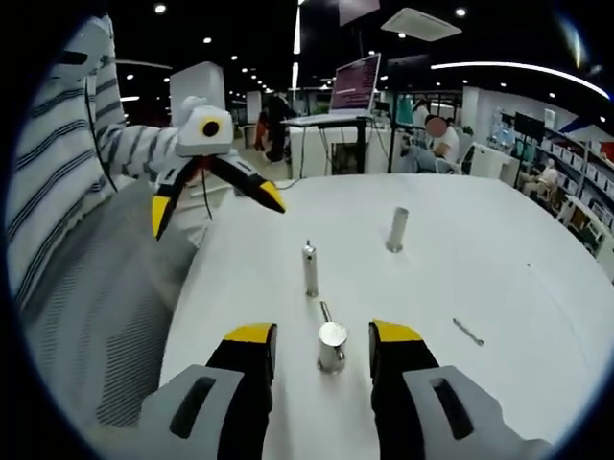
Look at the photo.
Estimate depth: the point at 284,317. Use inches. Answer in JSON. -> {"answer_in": 8.1}
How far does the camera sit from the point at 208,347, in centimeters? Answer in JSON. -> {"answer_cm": 16.8}
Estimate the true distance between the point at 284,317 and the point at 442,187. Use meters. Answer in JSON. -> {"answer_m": 0.574}
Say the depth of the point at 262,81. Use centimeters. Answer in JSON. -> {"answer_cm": 419.6}
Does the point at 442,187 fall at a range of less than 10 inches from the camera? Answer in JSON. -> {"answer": false}
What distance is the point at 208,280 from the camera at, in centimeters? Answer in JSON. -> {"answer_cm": 25.2}
